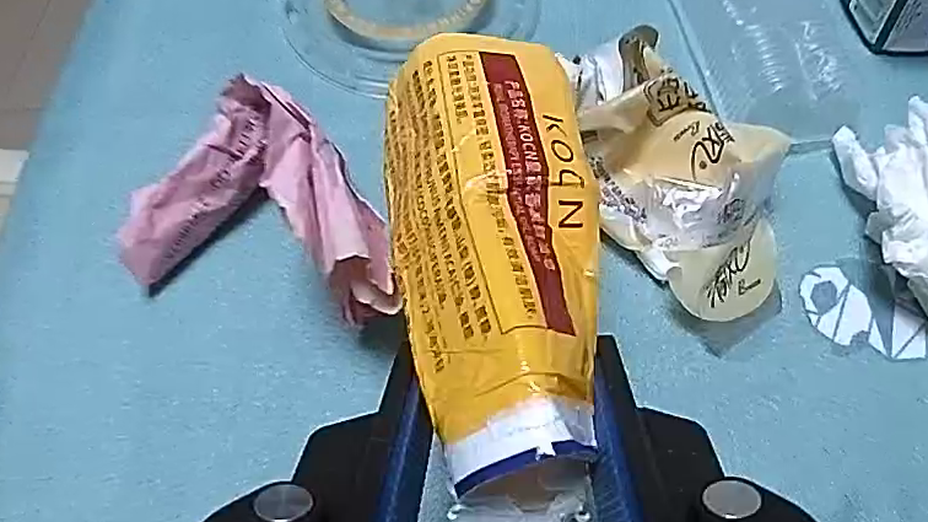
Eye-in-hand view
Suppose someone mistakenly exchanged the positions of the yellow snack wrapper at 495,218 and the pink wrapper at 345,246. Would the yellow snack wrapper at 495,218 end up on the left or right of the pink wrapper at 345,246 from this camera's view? Left.
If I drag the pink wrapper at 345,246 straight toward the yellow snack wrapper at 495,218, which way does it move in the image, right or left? Right.
